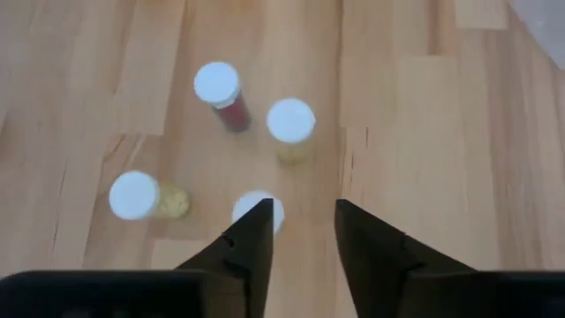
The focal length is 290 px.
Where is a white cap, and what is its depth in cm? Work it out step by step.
Pixel: (134, 191)
Opposite edges: (109, 195), (158, 195)
Apparent size = 158 - 109 = 49 px
Actual size ≈ 2.7 cm
Distance = focal length * actual size / apparent size = 290 * 2.7 / 49 = 16.0 cm
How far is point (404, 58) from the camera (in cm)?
23.2
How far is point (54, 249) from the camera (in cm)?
21.3
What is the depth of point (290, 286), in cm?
19.9
